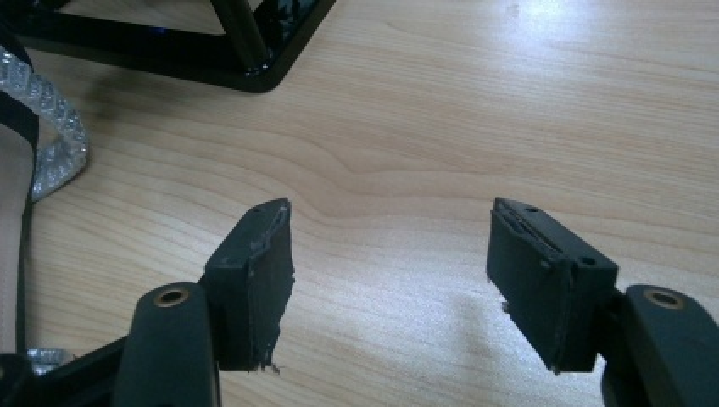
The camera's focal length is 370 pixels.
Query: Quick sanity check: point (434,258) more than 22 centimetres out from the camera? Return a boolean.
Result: False
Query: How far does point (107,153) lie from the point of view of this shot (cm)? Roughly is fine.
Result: About 21 centimetres
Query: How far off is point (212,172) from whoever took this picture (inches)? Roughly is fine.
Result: About 7 inches
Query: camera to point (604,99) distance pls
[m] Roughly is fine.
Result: About 0.18 metres
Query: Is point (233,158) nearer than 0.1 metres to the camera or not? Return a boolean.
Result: False
